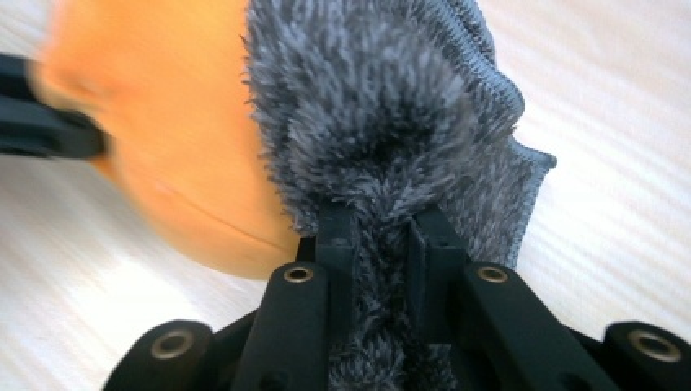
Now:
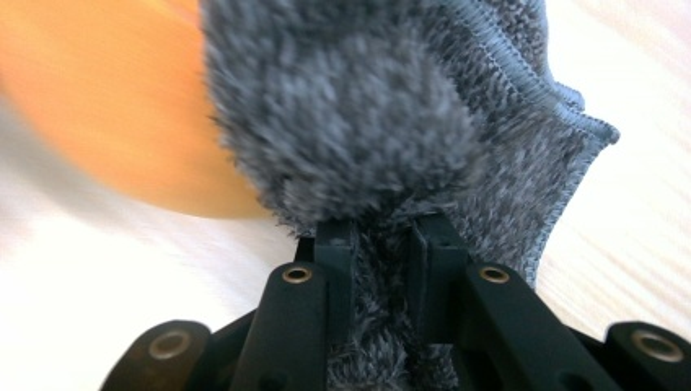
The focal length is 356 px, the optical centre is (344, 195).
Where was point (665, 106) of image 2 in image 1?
[682, 136]
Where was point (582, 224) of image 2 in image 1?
[607, 252]
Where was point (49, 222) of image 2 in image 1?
[133, 262]
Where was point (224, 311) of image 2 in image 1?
hidden
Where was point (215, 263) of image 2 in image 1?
hidden
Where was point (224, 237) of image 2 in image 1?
hidden
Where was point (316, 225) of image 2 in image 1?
on the gripper
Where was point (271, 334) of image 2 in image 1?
on the gripper
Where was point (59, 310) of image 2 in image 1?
hidden
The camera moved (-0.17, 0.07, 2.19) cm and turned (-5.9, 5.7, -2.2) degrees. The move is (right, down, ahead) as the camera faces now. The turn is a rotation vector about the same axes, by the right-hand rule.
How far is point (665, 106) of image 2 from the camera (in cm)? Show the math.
Same point in image 1: (682, 136)
Lens distortion: small
Corrected for the turn = (682, 136) rotated by (5.9, -5.7, 2.2) degrees = (628, 116)
Shift in x = 628 - 665 = -37 px
Pixels from centre = 628 - 344 = 284 px
Depth = (focal length * move right - pixels from centre * move ahead) / shift = (356 * (-0.17) - 284 * 2.19) / (-37) = (-60.52 - 621.96) / (-37) = -682.48 / (-37) = 18.4 cm
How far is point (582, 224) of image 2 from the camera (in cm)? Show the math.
Same point in image 1: (607, 252)
Lens distortion: small
Corrected for the turn = (607, 252) rotated by (5.9, -5.7, 2.2) degrees = (552, 221)
Shift in x = 552 - 582 = -30 px
Pixels from centre = 552 - 344 = 208 px
Depth = (focal length * move right - pixels from centre * move ahead) / shift = (356 * (-0.17) - 208 * 2.19) / (-30) = (-60.52 - 455.52) / (-30) = -516.04 / (-30) = 17.2 cm
